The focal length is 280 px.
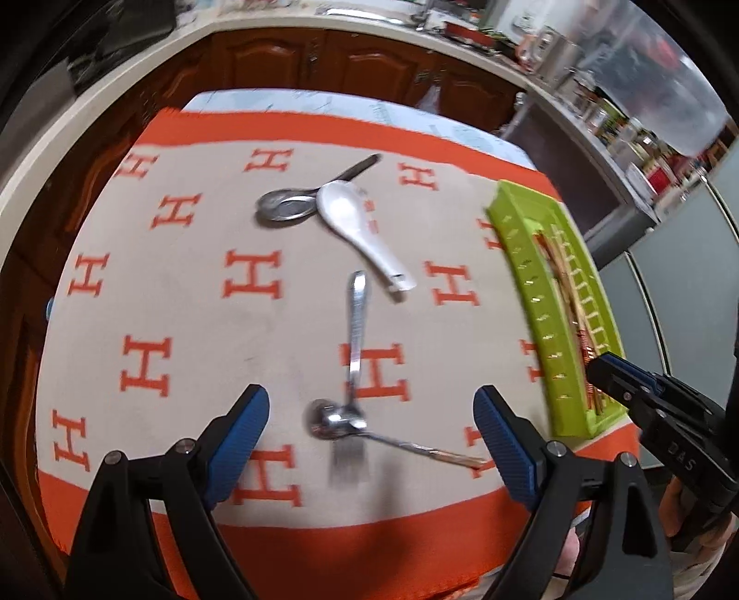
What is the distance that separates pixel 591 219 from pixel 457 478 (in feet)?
2.556

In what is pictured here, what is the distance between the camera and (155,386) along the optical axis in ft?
0.506

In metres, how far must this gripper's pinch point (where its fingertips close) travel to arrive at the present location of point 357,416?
0.064

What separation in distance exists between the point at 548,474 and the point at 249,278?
21.9 centimetres

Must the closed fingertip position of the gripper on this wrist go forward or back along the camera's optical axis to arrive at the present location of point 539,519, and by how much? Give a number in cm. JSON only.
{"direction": "back", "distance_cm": 8.7}

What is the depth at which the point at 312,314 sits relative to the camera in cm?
20.8

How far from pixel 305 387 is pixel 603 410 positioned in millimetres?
331

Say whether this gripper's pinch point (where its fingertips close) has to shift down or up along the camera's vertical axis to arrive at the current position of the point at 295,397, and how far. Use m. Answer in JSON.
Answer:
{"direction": "down", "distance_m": 0.022}

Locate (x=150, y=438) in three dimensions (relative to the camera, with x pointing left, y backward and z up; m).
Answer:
(0.150, -0.138, -0.087)

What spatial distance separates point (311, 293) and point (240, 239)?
0.080 metres

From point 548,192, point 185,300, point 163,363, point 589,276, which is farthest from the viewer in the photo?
point 548,192

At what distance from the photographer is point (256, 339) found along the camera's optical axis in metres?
0.189

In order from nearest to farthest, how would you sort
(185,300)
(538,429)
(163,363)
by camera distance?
(163,363) → (185,300) → (538,429)

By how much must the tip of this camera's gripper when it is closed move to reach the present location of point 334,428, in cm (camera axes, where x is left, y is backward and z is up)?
(2.2, -4.5, -4.2)

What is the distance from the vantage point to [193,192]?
227 millimetres

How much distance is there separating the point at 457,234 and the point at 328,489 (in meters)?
0.263

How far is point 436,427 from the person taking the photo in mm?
194

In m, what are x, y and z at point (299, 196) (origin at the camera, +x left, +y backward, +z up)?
(0.063, -0.241, 0.107)

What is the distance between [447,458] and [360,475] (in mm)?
67

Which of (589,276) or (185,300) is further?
(589,276)

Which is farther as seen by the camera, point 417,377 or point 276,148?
point 276,148

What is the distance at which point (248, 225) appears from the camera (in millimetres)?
226

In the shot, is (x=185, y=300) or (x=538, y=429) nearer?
(x=185, y=300)

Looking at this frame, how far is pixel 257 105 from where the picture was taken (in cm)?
32.6

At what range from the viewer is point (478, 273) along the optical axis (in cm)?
26.7

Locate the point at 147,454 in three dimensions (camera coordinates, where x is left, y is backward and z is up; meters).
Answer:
(0.152, -0.133, -0.098)

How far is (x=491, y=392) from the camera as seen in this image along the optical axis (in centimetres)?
10.5
